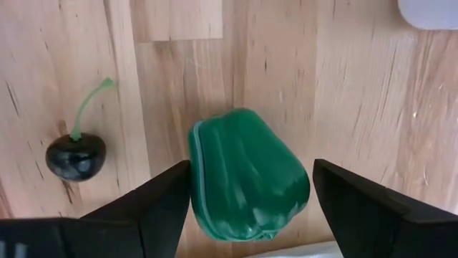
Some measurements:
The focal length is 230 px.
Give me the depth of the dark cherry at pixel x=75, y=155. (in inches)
Approx. 4.3 inches

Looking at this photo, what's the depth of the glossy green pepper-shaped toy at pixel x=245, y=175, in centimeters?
Approx. 9.0 centimeters

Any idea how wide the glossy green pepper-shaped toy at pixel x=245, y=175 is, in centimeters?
Approx. 4.7 centimeters

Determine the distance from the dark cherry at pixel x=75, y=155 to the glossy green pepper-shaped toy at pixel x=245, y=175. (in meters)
Approx. 0.082 meters

